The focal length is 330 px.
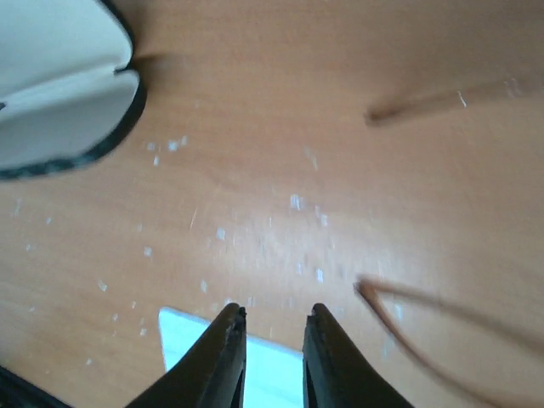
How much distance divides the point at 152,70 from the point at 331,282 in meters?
0.152

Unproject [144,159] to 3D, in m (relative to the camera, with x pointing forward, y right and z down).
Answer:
(0.206, -0.079, -0.027)

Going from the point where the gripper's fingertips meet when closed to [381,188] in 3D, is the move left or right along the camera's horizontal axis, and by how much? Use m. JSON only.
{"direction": "right", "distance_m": 0.049}

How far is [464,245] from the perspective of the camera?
0.149 metres

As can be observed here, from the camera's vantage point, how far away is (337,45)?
141mm

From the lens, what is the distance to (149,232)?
0.746ft

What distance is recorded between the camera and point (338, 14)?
136 mm

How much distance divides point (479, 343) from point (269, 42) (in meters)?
0.177

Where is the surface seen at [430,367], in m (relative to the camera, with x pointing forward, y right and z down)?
(0.178, 0.086, 0.089)

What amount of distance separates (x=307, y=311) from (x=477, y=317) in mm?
88

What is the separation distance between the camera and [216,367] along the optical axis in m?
0.061

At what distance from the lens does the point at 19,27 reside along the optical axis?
17.2cm

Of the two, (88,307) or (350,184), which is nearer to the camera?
(350,184)

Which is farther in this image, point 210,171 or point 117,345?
point 117,345

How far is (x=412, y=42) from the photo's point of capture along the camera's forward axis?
130 mm

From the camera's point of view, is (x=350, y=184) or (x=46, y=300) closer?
(x=350, y=184)

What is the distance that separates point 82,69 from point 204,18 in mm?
82

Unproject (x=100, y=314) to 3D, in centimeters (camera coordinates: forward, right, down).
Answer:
(28.9, -15.0, 9.9)

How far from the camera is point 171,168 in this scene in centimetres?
20.0

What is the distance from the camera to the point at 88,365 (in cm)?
33.1

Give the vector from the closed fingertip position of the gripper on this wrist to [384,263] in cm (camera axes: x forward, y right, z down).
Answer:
(7.2, 5.5, -0.2)

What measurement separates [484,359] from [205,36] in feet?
0.695

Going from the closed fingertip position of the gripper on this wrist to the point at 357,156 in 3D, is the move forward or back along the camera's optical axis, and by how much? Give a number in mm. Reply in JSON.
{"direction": "forward", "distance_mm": 58}

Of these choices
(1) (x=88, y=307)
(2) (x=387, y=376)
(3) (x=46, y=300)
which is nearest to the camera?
(2) (x=387, y=376)

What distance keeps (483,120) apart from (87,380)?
0.414 metres

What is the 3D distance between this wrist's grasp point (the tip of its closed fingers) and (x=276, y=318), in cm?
12.0

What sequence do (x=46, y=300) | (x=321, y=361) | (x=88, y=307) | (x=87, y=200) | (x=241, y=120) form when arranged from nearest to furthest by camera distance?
1. (x=321, y=361)
2. (x=241, y=120)
3. (x=87, y=200)
4. (x=88, y=307)
5. (x=46, y=300)
